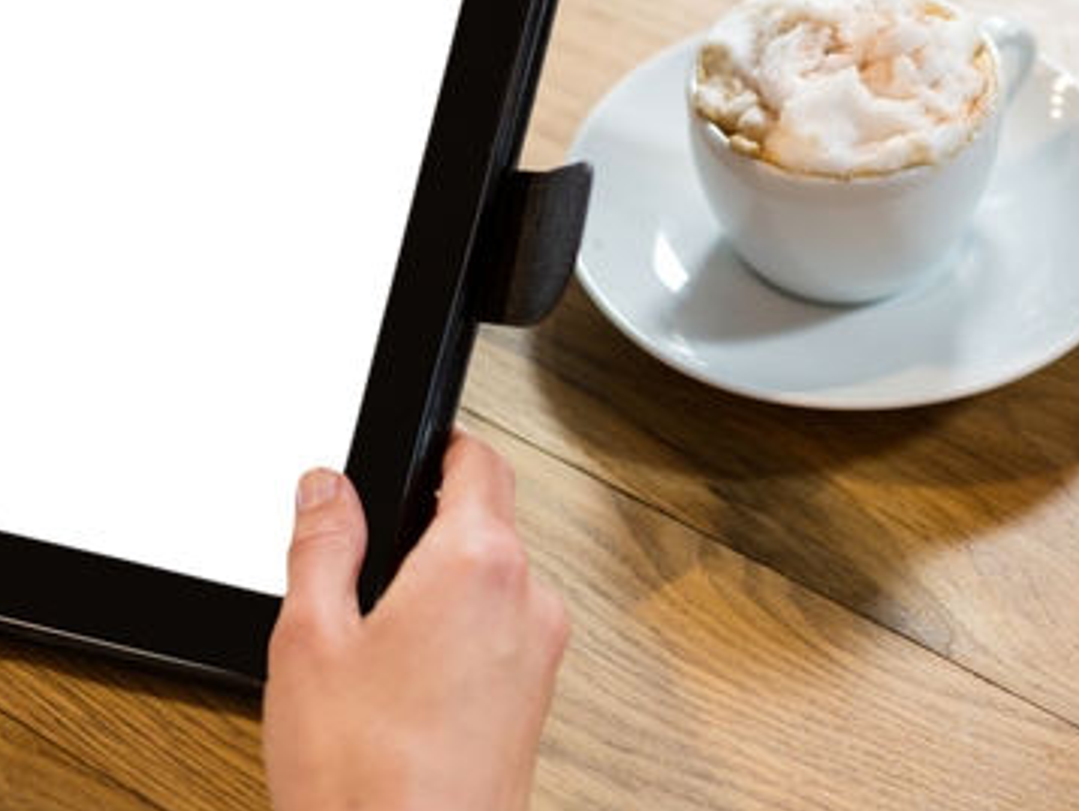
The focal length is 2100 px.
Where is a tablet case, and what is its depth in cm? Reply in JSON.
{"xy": [507, 272], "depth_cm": 51.0}
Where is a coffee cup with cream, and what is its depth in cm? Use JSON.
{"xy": [851, 131], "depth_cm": 52.3}
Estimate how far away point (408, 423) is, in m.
0.495
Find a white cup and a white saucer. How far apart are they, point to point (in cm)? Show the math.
White cup: pixel (863, 206), depth ≈ 52.4 cm
White saucer: pixel (908, 336), depth ≈ 55.5 cm
Difference across the image ≈ 3.9 cm
Depth difference = 55.5 - 52.4 = 3.1 cm
Straight-line distance = √(difference across the image² + depth difference²) = √(3.9² + 3.1²) = 5.0 cm
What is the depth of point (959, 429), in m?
0.552
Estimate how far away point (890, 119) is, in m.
0.521
